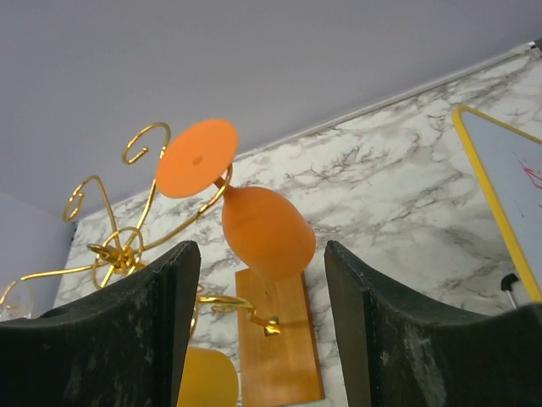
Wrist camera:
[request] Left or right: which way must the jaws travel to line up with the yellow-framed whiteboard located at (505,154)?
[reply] right
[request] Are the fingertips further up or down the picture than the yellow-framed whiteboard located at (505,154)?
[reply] down
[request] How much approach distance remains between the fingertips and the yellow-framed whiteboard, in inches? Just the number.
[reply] 5.2
